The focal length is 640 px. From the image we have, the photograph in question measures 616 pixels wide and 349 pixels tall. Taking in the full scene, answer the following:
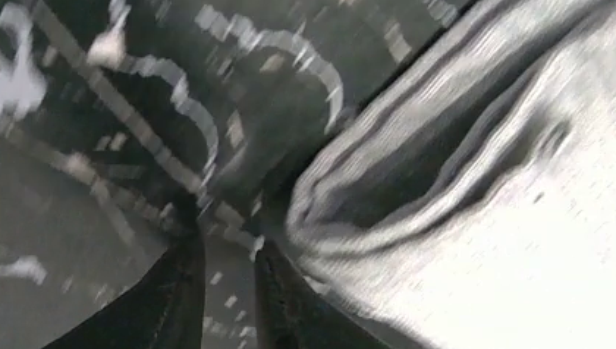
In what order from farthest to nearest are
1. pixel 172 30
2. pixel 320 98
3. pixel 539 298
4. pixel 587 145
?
pixel 539 298 → pixel 587 145 → pixel 320 98 → pixel 172 30

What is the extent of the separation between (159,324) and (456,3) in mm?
84

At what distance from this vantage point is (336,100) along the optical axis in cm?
13.4

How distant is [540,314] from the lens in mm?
199

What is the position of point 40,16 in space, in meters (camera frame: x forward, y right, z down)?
(0.103, -0.045, -0.027)

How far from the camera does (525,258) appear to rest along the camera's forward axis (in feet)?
0.59

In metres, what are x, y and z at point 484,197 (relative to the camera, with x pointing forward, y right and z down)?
(0.160, 0.042, 0.005)

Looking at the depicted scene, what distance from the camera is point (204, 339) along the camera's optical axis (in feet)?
0.56

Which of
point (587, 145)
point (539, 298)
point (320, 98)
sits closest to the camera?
point (320, 98)

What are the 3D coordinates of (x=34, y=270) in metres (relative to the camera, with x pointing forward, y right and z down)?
(0.138, -0.062, 0.022)

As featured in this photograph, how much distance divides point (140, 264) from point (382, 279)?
64 millimetres

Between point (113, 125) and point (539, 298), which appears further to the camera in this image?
point (539, 298)

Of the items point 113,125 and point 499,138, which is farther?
point 499,138

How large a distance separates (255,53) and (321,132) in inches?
1.02

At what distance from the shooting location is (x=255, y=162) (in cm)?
13.7

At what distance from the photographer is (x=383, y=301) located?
17.7 centimetres

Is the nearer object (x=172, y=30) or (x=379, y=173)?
(x=172, y=30)

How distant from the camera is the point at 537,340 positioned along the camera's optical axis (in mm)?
208

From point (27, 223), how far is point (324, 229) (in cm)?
6.9

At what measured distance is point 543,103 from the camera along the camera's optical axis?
0.15 metres

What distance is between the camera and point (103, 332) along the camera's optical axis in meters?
0.09
